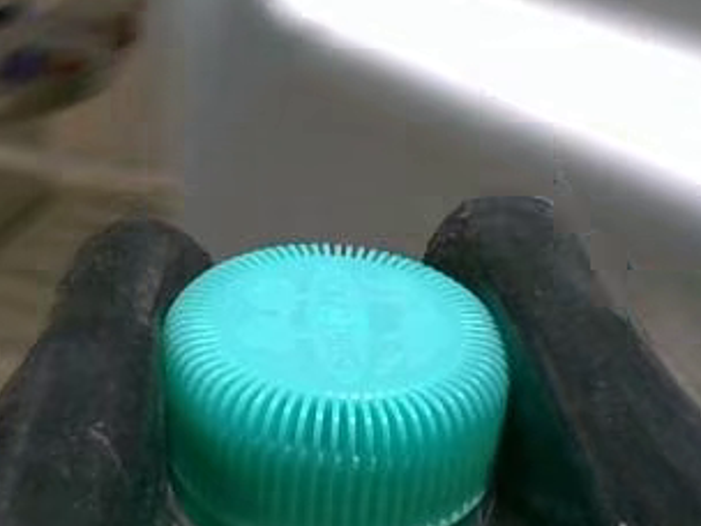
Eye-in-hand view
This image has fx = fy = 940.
> the depth at the bottle cap located at [330, 407] (cm)? Reply in plain English.
It's about 6.9 centimeters away.
> please estimate depth for the spot at [374, 515]
Give it in cm. Reply in plain English.
About 7.1 centimeters from the camera.
> How far from the camera would you say the spot at [490, 268] is (cm)? Reply in plain English.
8.7 centimeters or so.
> the spot at [464, 245] further from lens than the spot at [47, 453]
(yes/no)
yes
> How far back from the lens is the spot at [349, 492] (cm)? Reply in plain English.
Depth: 6.9 centimeters.
